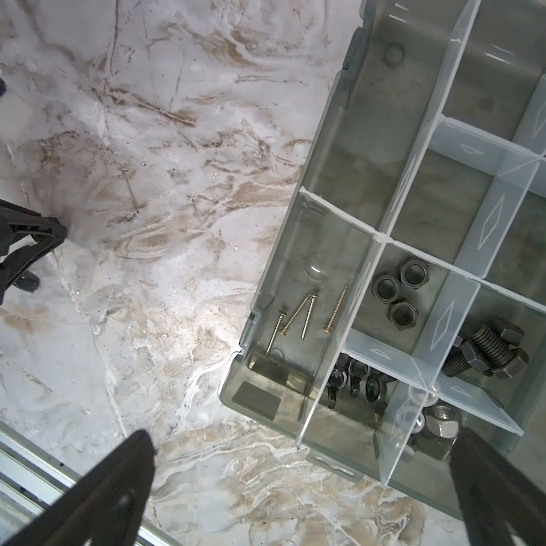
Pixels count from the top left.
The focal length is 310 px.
side-to-side offset of the smoky-grey translucent organiser box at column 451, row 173 from fingertips right: 0.115m
Give the up/down error between the gripper's forward axis and the smoky-grey translucent organiser box, measured in the wrist camera view. up: 0.045m
what's the forward distance to the smoky-grey translucent organiser box from the fingertips along the gripper's axis approximately 0.179m
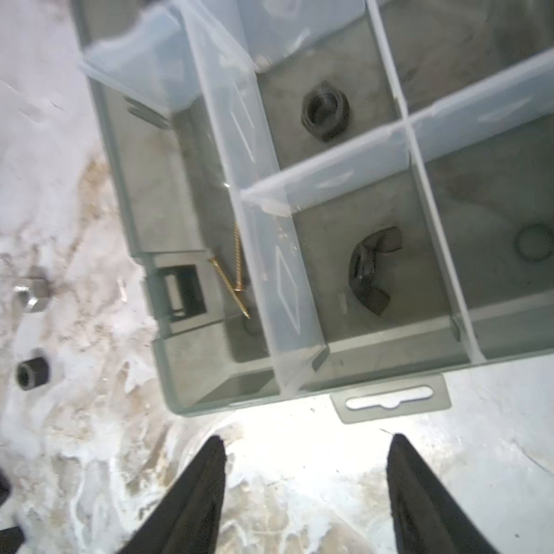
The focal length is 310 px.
side-to-side offset of the black nut at column 324, row 106 from fingertips right: 0.010m
Give the up/down error between the gripper's forward axis and the black nut at column 324, row 106, measured in the wrist camera view. up: 0.088m
what's the forward distance to the black nut at column 324, row 106 from the fingertips along the gripper's axis approximately 0.115m
